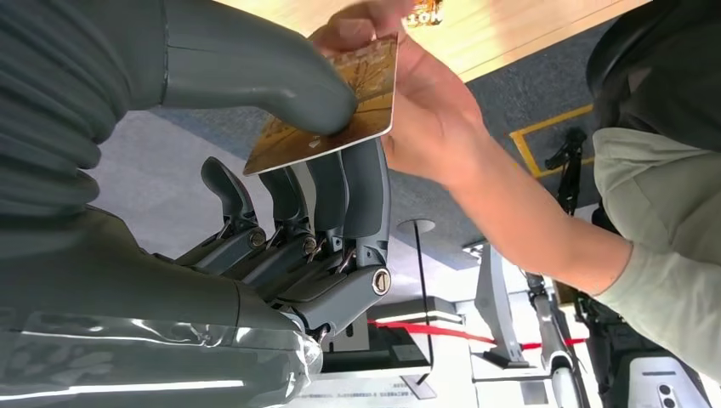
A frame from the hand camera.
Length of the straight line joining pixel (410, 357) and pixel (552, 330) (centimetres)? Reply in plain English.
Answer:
The straight-line distance between pixel (410, 357) and pixel (552, 330) is 60.3 centimeters.
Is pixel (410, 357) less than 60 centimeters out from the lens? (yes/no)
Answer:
no
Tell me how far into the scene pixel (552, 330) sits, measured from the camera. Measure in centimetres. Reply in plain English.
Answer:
From the viewpoint of this photo, pixel (552, 330) is 121.7 centimeters away.
